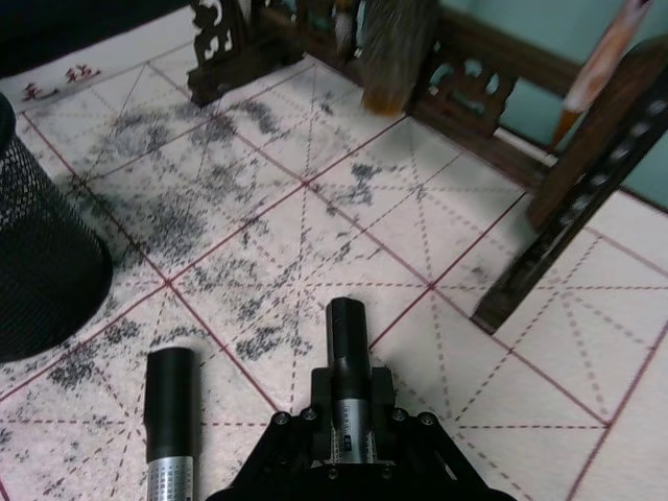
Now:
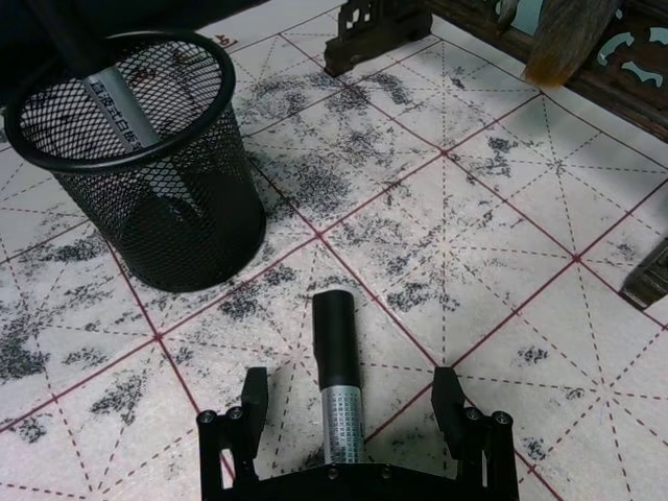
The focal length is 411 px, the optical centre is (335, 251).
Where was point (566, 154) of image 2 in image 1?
[427, 178]
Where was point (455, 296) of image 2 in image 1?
[307, 338]
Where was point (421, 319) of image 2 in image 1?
[270, 367]
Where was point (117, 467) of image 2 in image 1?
out of view
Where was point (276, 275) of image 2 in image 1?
[117, 331]
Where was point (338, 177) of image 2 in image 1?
[194, 217]
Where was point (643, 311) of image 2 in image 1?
[492, 336]
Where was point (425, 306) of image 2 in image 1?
[276, 352]
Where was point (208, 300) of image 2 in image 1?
[37, 368]
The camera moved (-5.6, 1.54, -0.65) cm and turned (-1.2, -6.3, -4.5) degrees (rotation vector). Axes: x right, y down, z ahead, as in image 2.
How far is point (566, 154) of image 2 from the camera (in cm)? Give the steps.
Match in image 1: (427, 178)
Lens distortion: small
With the camera's turn undone = (427, 178) rotated by (1.2, 6.3, 4.5) degrees = (482, 176)
Disparity in x = 482 − 566 = -84 px
Pixels from centre = 482 − 335 = 147 px
Depth = (focal length × move right − pixels from centre × move ahead) ÷ disparity = (411 × (-5.6) − 147 × (-0.65)) ÷ (-84) = (-2301.6 − (-95.55)) ÷ (-84) = -2206.05 ÷ (-84) = 26.3 cm
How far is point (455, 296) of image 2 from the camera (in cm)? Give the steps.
Match in image 1: (307, 338)
Lens distortion: small
With the camera's turn undone = (307, 338) rotated by (1.2, 6.3, 4.5) degrees = (346, 328)
Disparity in x = 346 − 455 = -109 px
Pixels from centre = 346 − 335 = 11 px
Depth = (focal length × move right − pixels from centre × move ahead) ÷ disparity = (411 × (-5.6) − 11 × (-0.65)) ÷ (-109) = (-2301.6 − (-7.15)) ÷ (-109) = -2294.45 ÷ (-109) = 21.0 cm
